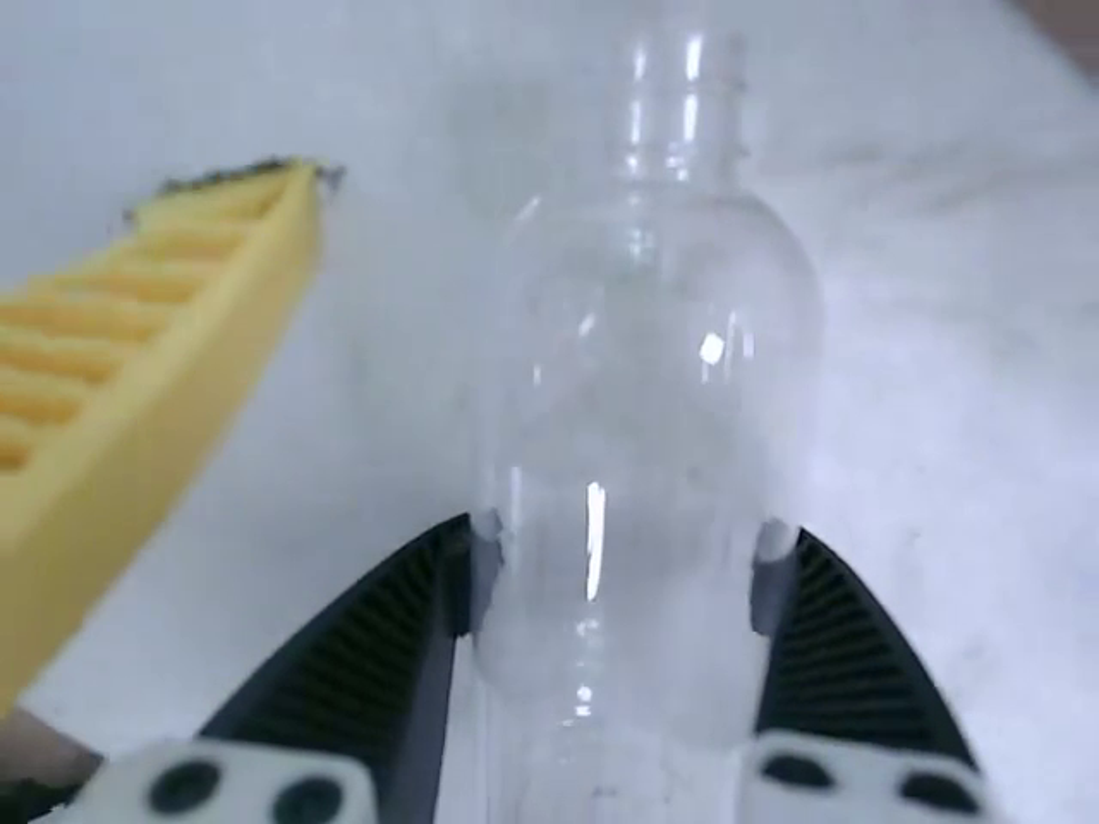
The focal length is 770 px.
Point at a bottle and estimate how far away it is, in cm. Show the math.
Position in the image: (649, 347)
Opposite edges: (478, 415), (809, 432)
Apparent size = √((809 − 478)² + (432 − 415)²) = 331 px
True size ≈ 5.2 cm
Distance = focal length × true size ÷ apparent size = 770 × 5.2 ÷ 331 = 12.1 cm
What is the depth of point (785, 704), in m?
0.090
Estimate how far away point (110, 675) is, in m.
0.147
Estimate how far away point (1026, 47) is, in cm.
10.3
